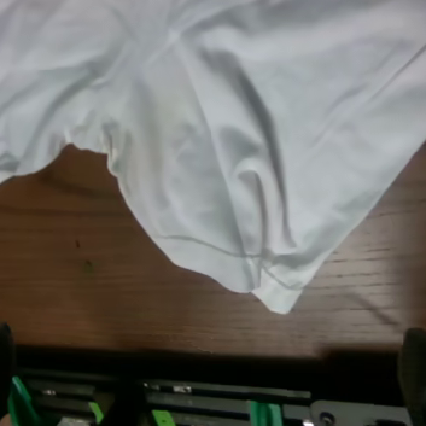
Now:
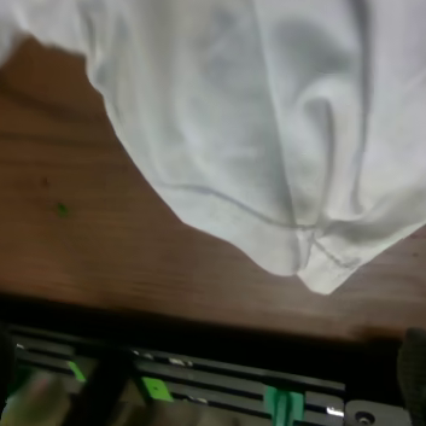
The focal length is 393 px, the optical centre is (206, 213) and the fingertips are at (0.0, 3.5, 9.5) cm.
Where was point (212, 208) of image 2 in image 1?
[192, 250]
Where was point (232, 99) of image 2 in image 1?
[197, 176]
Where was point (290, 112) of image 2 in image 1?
[232, 181]
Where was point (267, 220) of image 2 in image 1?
[226, 253]
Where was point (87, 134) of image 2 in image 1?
[108, 206]
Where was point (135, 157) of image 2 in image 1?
[139, 218]
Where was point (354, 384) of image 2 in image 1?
[317, 394]
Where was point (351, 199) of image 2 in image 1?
[285, 237]
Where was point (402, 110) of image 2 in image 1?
[302, 175]
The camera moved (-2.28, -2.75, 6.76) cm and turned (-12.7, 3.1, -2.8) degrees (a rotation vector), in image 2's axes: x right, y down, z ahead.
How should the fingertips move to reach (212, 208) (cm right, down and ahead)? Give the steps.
In image 1: (192, 250)
Lens distortion: small
With the camera's turn undone = (192, 250) rotated by (12.7, -3.1, 2.8) degrees = (171, 161)
Shift in y = 161 − 208 = -47 px
Pixels from centre = 161 − 213 = -52 px
Depth = (focal length × move down − pixels from centre × move ahead) ÷ shift = (393 × (-2.75) − (-52) × 6.76) ÷ (-47) = (-1080.75 − (-351.52)) ÷ (-47) = -729.23 ÷ (-47) = 15.5 cm
Right of the camera = (x − centre x) × depth ÷ focal length = (212 − 206) × 15.5 ÷ 393 = 0.2 cm
Down from the camera = (y − centre y) × depth ÷ focal length = (208 − 213) × 15.5 ÷ 393 = -0.2 cm
From the fingertips = (right, down, depth) − fingertips = (0.2, -0.2, 15.5) − (0.0, 3.5, 9.5) = (0.2, -3.7, 6.0) cm
Would closing now pinch that exact spot? no
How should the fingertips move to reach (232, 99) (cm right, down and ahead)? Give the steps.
In image 1: (197, 176)
Lens distortion: small
With the camera's turn undone = (197, 176) rotated by (12.7, -3.1, 2.8) degrees = (179, 84)
Shift in x = 179 − 232 = -53 px
Pixels from centre = 179 − 206 = -27 px
Depth = (focal length × move right − pixels from centre × move ahead) ÷ shift = (393 × (-2.28) − (-27) × 6.76) ÷ (-53) = (-896.04 − (-182.52)) ÷ (-53) = -713.52 ÷ (-53) = 13.5 cm
Right of the camera = (x − centre x) × depth ÷ focal length = (232 − 206) × 13.5 ÷ 393 = 0.9 cm
Down from the camera = (y − centre y) × depth ÷ focal length = (99 − 213) × 13.5 ÷ 393 = -3.9 cm
From the fingertips = (right, down, depth) − fingertips = (0.9, -3.9, 13.5) − (0.0, 3.5, 9.5) = (0.9, -7.4, 4.0) cm
Would closing now pinch that exact spot? no
